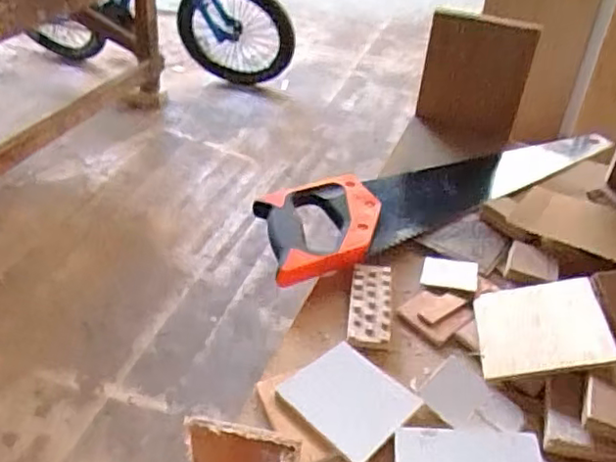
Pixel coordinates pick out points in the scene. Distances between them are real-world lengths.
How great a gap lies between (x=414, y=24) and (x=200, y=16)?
0.881 metres

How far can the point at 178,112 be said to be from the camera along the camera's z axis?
2.533m

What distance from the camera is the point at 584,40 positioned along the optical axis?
5.979 feet

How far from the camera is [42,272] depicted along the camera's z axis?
1.792 meters

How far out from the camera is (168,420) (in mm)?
1434

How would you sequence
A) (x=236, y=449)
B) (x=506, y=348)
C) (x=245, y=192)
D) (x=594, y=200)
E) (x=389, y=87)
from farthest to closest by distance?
(x=389, y=87) → (x=245, y=192) → (x=594, y=200) → (x=506, y=348) → (x=236, y=449)

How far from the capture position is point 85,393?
148.2cm

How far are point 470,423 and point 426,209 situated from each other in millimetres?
262

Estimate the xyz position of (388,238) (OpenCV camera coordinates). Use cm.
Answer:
(8.1, 0.7, 63.1)

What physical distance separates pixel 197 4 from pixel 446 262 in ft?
7.421

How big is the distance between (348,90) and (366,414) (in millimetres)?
2150

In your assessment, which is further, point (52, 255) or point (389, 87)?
point (389, 87)

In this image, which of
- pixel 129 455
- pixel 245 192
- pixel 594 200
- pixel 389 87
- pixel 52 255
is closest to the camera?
pixel 594 200

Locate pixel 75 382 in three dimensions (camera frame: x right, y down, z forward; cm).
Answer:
(-55.6, 36.2, 150.6)

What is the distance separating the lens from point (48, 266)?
180.7 centimetres

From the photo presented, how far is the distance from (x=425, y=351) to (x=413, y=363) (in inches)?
0.73

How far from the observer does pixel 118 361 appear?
158.8cm

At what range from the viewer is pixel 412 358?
527 millimetres

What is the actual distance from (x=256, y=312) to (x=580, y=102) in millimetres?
1216

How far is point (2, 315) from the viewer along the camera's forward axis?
1.696 meters

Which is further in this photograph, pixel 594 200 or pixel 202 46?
pixel 202 46

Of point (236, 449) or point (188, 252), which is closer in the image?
point (236, 449)

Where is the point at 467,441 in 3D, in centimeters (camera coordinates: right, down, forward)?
(11.5, 15.2, 44.9)
